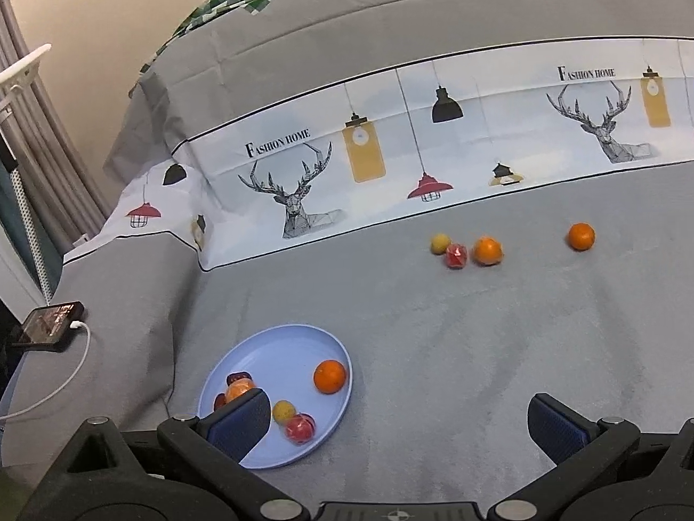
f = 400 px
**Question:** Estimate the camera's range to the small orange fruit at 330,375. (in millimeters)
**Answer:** about 422 mm

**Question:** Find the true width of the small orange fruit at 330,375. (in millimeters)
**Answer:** about 38 mm

